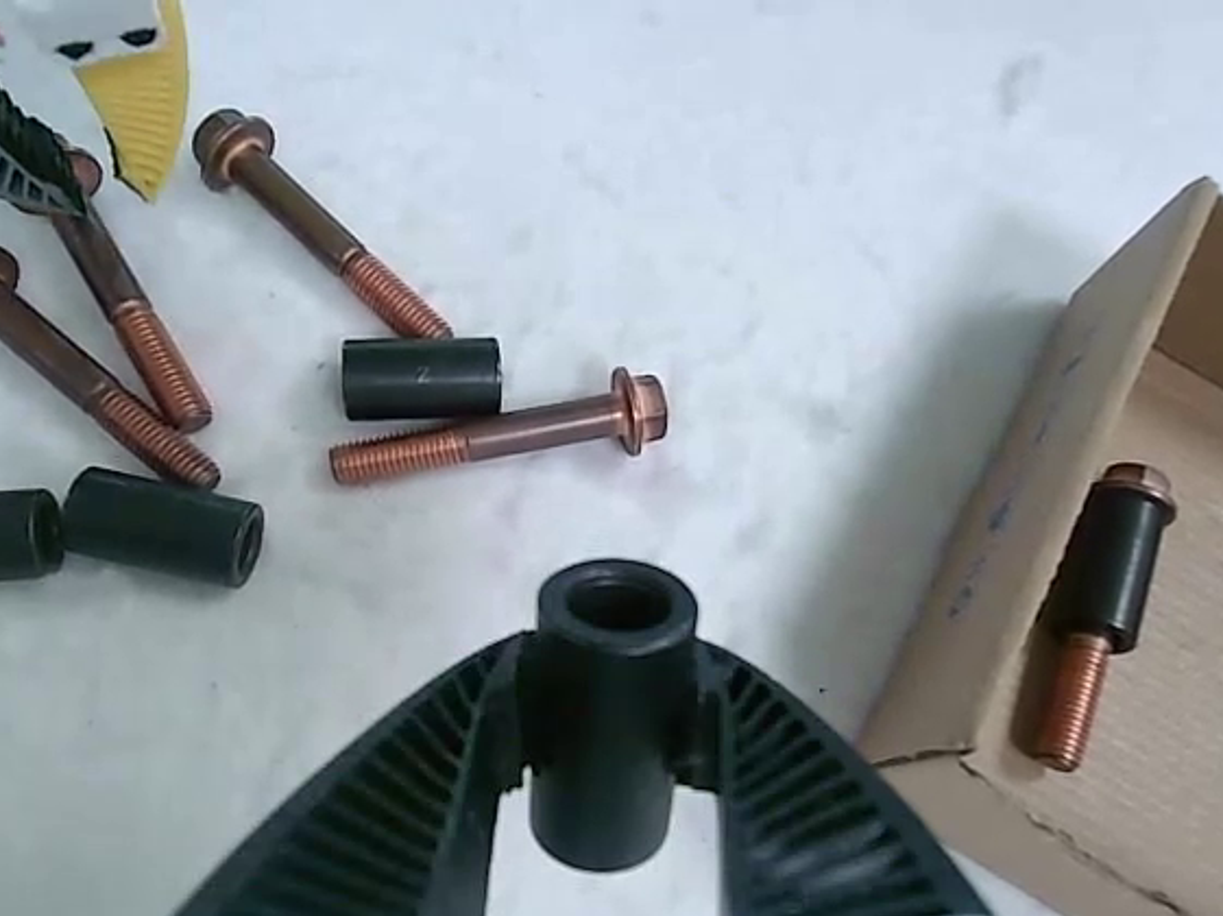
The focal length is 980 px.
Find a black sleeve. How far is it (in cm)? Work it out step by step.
Position in the image: (417, 378)
Edges: (343, 379), (500, 379)
Size in the image = 500 - 343 = 157 px
Physical size ≈ 3.2 cm
Distance from the camera = focal length * physical size / size in the image = 980 * 3.2 / 157 = 20.0 cm
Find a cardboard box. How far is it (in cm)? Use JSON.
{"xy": [1003, 592], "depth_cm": 18.5}
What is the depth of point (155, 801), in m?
0.181
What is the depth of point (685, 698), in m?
0.121
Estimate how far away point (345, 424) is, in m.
0.213
